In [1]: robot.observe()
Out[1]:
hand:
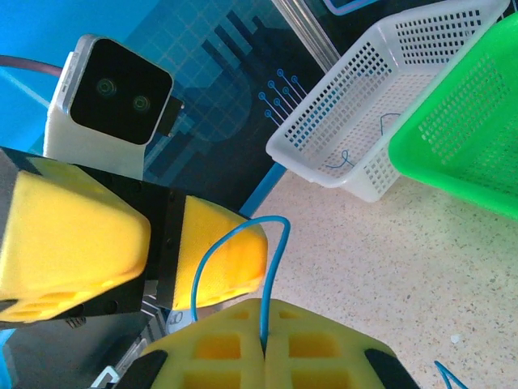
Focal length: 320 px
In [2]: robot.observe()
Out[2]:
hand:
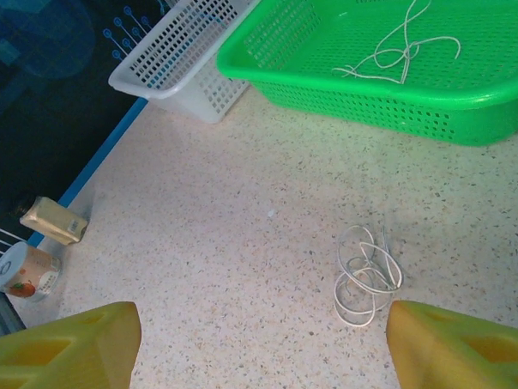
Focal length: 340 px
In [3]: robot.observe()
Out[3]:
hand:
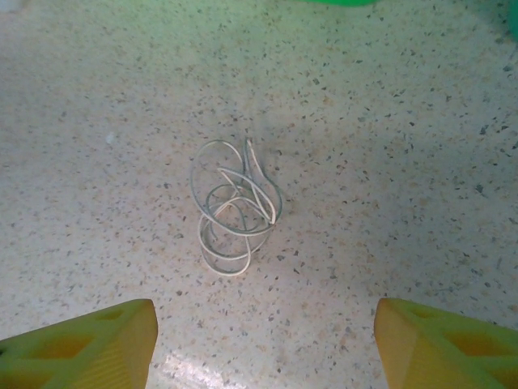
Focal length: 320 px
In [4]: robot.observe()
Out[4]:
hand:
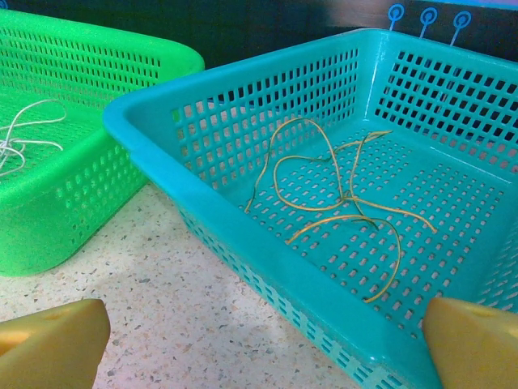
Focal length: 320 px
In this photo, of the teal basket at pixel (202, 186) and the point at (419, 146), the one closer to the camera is the teal basket at pixel (202, 186).
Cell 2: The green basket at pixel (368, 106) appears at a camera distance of 12.4 inches.
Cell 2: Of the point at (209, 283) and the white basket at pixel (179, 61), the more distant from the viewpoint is the white basket at pixel (179, 61).
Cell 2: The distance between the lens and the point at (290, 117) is 17.8 inches.
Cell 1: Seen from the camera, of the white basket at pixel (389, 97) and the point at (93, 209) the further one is the white basket at pixel (389, 97).
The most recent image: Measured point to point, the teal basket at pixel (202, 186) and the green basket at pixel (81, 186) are 3.9 inches apart.
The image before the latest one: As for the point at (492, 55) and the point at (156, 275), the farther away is the point at (156, 275).
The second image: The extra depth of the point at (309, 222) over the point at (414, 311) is 10.3 inches.
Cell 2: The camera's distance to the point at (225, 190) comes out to 17.1 inches.
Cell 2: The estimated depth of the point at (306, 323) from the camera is 11.3 inches.
